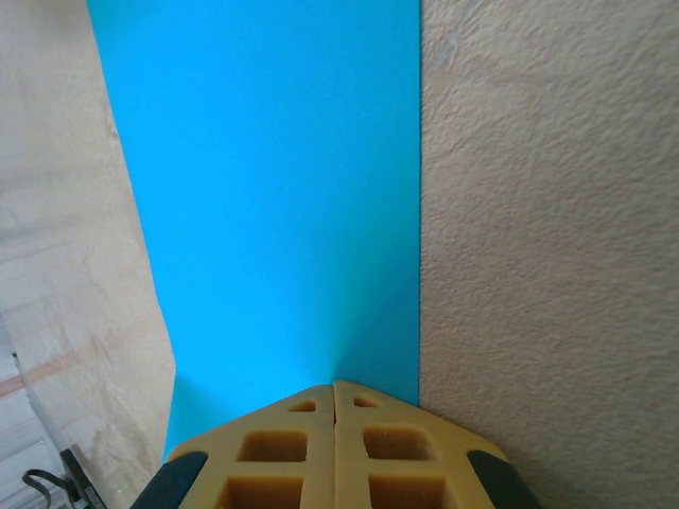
### Tell me: point (485, 60) or point (39, 231), which is nearer the camera?
A) point (39, 231) B) point (485, 60)
B) point (485, 60)

### How far does point (522, 209) lie from the point of view of this shot?
A) 53 mm B) 33 mm
A) 53 mm

### what depth is point (364, 153) at
A) 11 mm B) 37 mm C) 20 mm D) 67 mm
D) 67 mm

### need distance point (321, 328) to point (415, 239)
A) 9 mm B) 61 mm C) 17 mm D) 33 mm
D) 33 mm

### Along the viewing direction, how far away is point (321, 328)?
A) 56 mm B) 36 mm C) 88 mm
C) 88 mm

### Checking: how far is point (367, 188) from my camera right now?
A) 268 mm B) 68 mm C) 136 mm D) 35 mm
B) 68 mm

### does the camera sit more than 90 mm from point (415, 239)
A) Yes B) No
B) No

